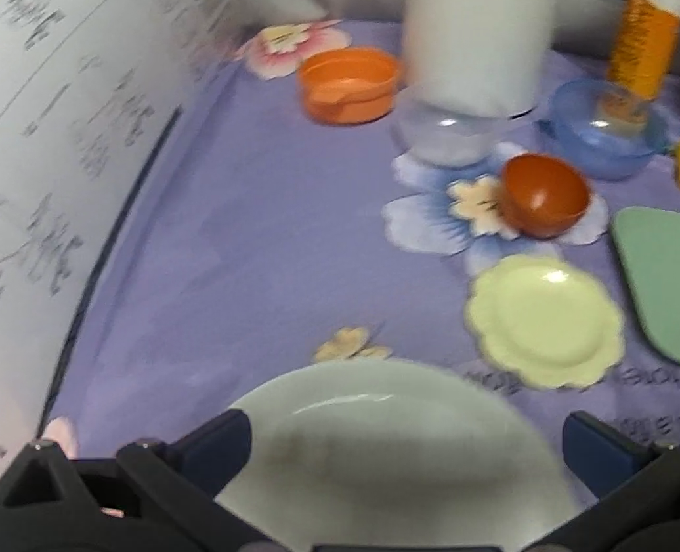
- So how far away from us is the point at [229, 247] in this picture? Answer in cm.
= 32.8
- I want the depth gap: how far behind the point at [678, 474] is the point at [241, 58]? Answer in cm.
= 41.0
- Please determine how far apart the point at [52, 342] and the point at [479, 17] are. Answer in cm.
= 40.8
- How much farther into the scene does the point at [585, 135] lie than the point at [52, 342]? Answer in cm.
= 11.2
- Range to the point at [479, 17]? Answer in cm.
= 35.5
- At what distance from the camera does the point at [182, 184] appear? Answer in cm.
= 36.3
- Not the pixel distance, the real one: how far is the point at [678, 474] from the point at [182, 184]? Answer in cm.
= 36.5
